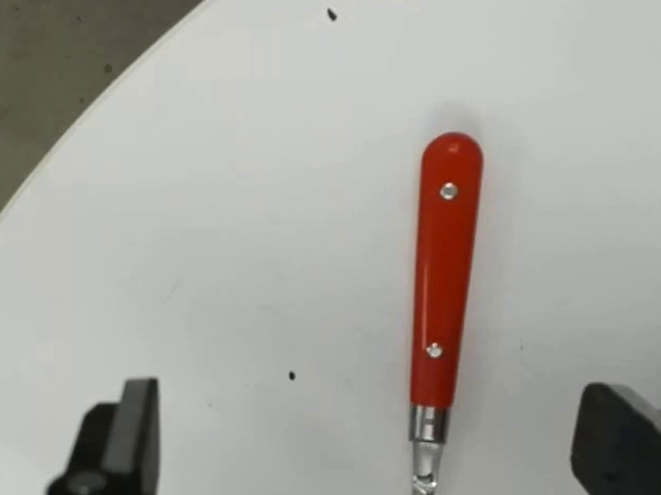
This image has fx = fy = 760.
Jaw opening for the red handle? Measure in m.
0.016 meters.
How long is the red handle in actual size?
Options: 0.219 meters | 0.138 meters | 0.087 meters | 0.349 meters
0.087 meters
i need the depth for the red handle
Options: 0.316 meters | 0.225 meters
0.225 meters
